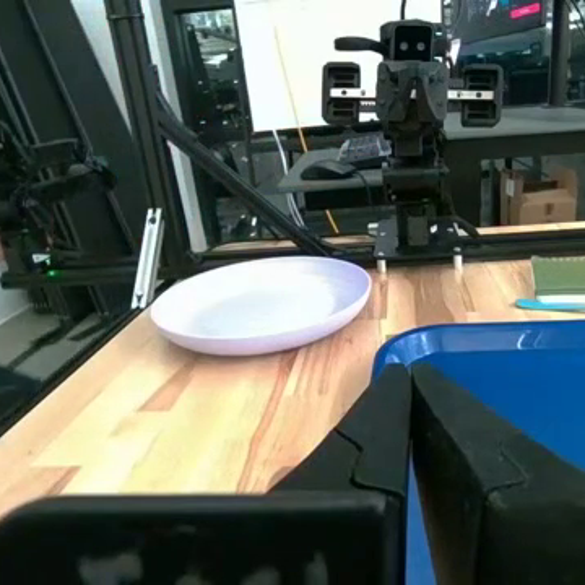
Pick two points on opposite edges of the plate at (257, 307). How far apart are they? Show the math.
Physical size ≈ 22.9 cm
Edge pixels: (155, 322), (369, 291)
Size in the image = √((369 − 155)² + (322 − 291)²) = 216 px
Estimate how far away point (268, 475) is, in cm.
36.5
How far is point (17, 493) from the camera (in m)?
0.365
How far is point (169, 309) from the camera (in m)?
0.594
